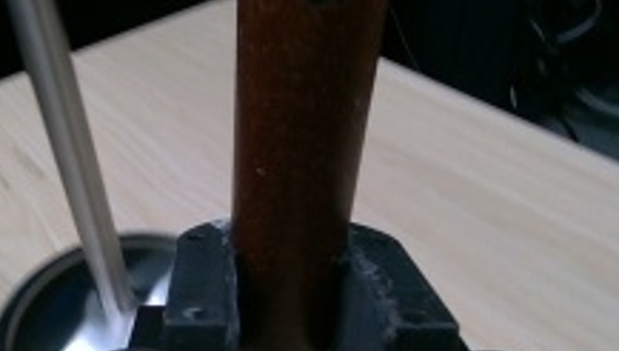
<question>Which is further into the scene, the spot at pixel (551, 221) or the reddish-brown wooden handle @ (315, 98)?</question>
<answer>the spot at pixel (551, 221)</answer>
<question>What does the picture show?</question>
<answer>A dark gripper holds a reddish-brown wooden handle above a light wood table, with a metal rod and a round, shiny, dark-rimmed object at the left.</answer>
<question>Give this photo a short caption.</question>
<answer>Gripper holding a wooden handle</answer>
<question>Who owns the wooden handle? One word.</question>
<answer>Unknown</answer>
<question>how far the spot at pixel (118, 226) from the reddish-brown wooden handle @ (315, 98)</question>
<answer>about 35.5 cm</answer>
